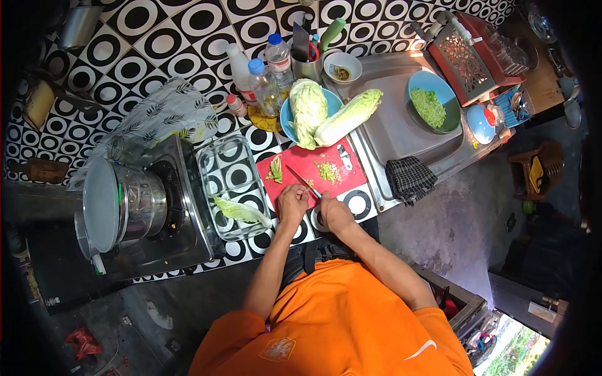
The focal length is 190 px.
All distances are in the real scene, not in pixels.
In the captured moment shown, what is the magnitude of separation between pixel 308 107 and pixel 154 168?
1.580ft

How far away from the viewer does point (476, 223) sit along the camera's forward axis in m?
1.131

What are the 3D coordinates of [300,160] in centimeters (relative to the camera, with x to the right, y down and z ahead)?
(0.2, -6.0, 54.9)

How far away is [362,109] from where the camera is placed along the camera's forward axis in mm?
411

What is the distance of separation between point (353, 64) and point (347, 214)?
454mm

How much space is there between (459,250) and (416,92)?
1585 millimetres

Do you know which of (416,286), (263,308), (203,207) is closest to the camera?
(416,286)

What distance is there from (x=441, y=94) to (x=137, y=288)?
2524 millimetres

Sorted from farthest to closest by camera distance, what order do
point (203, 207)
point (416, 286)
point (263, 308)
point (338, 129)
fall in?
point (203, 207) > point (338, 129) > point (263, 308) > point (416, 286)

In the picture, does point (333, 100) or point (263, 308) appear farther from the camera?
point (333, 100)

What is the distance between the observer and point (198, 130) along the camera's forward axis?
1.870 feet

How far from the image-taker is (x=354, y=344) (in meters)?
0.190

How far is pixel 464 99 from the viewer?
1.581ft

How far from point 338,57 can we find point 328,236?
1.776ft

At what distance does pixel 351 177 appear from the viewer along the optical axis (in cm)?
54.2

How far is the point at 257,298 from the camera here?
0.349 m

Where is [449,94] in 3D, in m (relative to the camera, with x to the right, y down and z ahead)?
(0.468, -0.275, 0.419)

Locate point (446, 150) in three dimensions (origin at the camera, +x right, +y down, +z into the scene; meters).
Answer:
(0.568, -0.121, 0.584)

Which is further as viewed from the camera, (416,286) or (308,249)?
(308,249)

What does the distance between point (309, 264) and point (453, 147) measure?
696mm

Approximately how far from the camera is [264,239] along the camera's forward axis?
54.5 centimetres

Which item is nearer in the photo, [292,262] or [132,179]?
[132,179]

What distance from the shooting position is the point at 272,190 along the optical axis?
54.8cm
